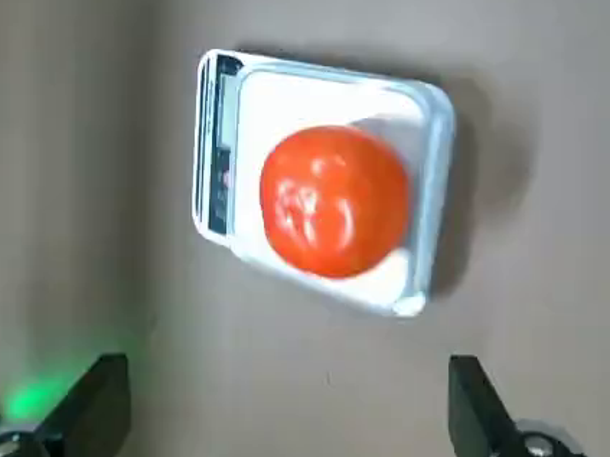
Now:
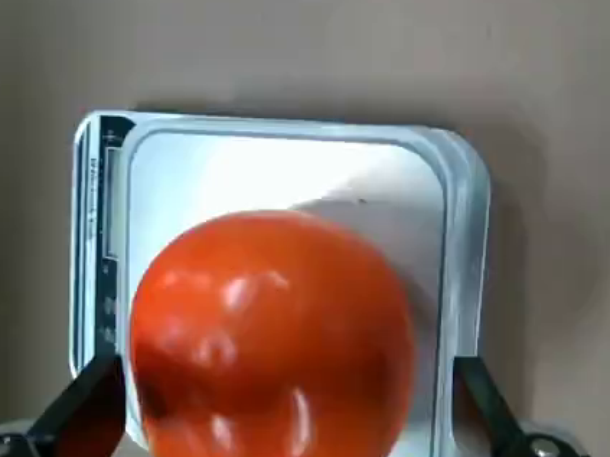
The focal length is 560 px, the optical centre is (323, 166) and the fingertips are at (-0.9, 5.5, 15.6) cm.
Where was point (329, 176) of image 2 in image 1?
[365, 107]
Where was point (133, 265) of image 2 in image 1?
[240, 152]
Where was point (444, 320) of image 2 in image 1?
[423, 194]
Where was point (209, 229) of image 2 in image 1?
[305, 134]
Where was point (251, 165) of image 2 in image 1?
[318, 96]
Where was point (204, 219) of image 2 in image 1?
[301, 128]
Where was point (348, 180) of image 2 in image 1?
[375, 111]
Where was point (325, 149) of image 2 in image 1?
[362, 91]
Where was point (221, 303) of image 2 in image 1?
[311, 171]
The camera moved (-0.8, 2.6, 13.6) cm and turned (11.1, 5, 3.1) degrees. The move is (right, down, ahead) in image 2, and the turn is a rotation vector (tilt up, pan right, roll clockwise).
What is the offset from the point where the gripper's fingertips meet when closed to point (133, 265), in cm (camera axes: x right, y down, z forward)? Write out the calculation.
Same point in image 1: (240, 152)
Lens distortion: small
Without the rotation = (240, 152) rotated by (-11.1, -5, -3.1) degrees = (190, 268)
Shift in x = 190 - 133 = 57 px
Pixels from centre = 190 - 323 = -133 px
Depth = (focal length * move right - pixels from centre * move ahead) / shift = (560 * (-0.8) - (-133) * 13.6) / 57 = (-448 - (-1808.8)) / 57 = 1360.8 / 57 = 23.9 cm
Right of the camera = (x - centre x) * depth / focal length = (133 - 323) * 23.9 / 560 = -8.1 cm
Down from the camera = (y - centre y) * depth / focal length = (265 - 166) * 23.9 / 560 = 4.2 cm
Offset = (right, down, depth) - fingertips = (-8.1, 4.2, 23.9) - (-0.9, 5.5, 15.6) = (-7.2, -1.3, 8.3) cm
Is that point where the fingertips would close? no
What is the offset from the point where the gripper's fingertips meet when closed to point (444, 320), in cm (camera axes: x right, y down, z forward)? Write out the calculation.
Same point in image 1: (423, 194)
Lens distortion: small
Without the rotation = (423, 194) rotated by (-11.1, -5, -3.1) degrees = (380, 300)
Shift in x = 380 - 444 = -64 px
Pixels from centre = 380 - 323 = 57 px
Depth = (focal length * move right - pixels from centre * move ahead) / shift = (560 * (-0.8) - 57 * 13.6) / (-64) = (-448 - 775.2) / (-64) = -1223.2 / (-64) = 19.1 cm
Right of the camera = (x - centre x) * depth / focal length = (444 - 323) * 19.1 / 560 = 4.1 cm
Down from the camera = (y - centre y) * depth / focal length = (320 - 166) * 19.1 / 560 = 5.3 cm
Offset = (right, down, depth) - fingertips = (4.1, 5.3, 19.1) - (-0.9, 5.5, 15.6) = (5.0, -0.2, 3.5) cm
Is that point where the fingertips would close? no
